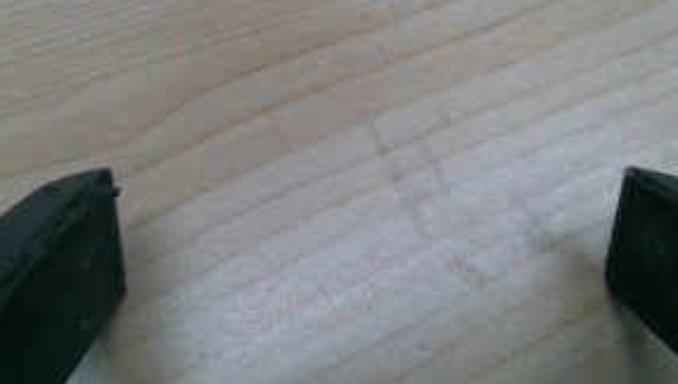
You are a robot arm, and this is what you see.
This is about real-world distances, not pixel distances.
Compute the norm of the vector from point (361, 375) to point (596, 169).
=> About 64 mm apart.
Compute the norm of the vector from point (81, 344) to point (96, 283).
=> About 9 mm apart.
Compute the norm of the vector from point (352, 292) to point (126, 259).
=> About 44 mm apart.
